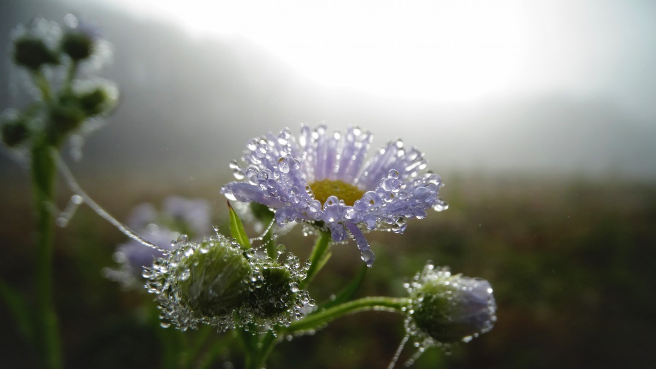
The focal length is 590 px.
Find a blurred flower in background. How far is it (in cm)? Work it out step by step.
Location: (158, 235)
Endpoints: (107, 277), (203, 199)
Size in pixels = sqrt((203 - 107)^2 + (277 - 199)^2) = 124 px
True size ≈ 1.8 cm
Distance from the camera = focal length * true size / size in pixels = 590 * 1.8 / 124 = 8.6 cm
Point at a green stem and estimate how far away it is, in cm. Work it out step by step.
Location: (45, 253)
Endpoints: (40, 141), (50, 368)
Size in pixels = sqrt((50 - 40)^2 + (368 - 141)^2) = 227 px
True size ≈ 2.8 cm
Distance from the camera = focal length * true size / size in pixels = 590 * 2.8 / 227 = 7.3 cm
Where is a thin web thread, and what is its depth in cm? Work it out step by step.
Location: (98, 208)
Endpoints: (52, 153), (168, 253)
Size in pixels = sqrt((168 - 52)^2 + (253 - 153)^2) = 153 px
True size ≈ 1.4 cm
Distance from the camera = focal length * true size / size in pixels = 590 * 1.4 / 153 = 5.4 cm
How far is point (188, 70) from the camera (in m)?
0.10
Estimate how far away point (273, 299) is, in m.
0.04
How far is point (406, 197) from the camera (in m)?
0.04
